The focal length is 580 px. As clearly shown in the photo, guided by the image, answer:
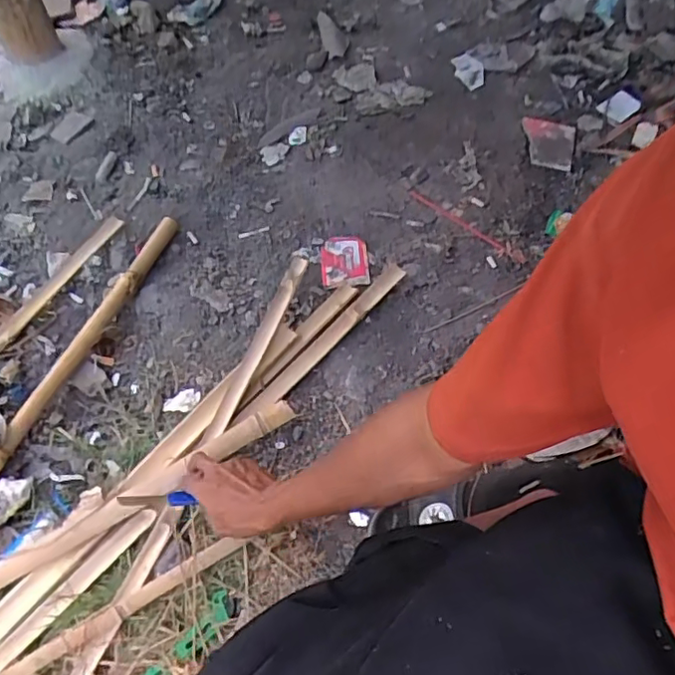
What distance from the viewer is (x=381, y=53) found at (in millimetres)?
1245

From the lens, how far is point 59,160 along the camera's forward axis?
1182 mm

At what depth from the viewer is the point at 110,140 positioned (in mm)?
1187

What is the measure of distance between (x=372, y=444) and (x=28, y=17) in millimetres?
1367

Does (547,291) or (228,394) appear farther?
(228,394)

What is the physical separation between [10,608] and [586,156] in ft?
3.762

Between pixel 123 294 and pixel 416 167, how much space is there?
0.562 m

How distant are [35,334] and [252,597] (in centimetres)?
53.9

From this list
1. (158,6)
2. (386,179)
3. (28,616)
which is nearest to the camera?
(28,616)

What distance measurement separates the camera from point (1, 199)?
1.117 metres

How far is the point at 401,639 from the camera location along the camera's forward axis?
37.7cm

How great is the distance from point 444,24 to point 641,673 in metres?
1.318

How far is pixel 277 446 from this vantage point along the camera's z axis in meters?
0.788

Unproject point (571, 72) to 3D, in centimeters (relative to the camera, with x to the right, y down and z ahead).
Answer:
(49.1, -55.6, 122.4)

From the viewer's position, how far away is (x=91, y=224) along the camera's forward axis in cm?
105.4

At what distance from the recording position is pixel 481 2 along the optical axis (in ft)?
4.454

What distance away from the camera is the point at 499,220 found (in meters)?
1.005

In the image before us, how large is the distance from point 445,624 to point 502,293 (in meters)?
0.645

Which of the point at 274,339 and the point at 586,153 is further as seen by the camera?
the point at 586,153

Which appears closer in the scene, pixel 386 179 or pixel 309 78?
pixel 386 179

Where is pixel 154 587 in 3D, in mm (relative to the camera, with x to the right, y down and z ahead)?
(-212, 291, 679)

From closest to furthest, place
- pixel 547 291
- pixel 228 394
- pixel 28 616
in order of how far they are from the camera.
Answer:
pixel 547 291, pixel 28 616, pixel 228 394

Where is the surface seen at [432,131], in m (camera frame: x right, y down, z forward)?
(0.183, -0.395, 1.121)
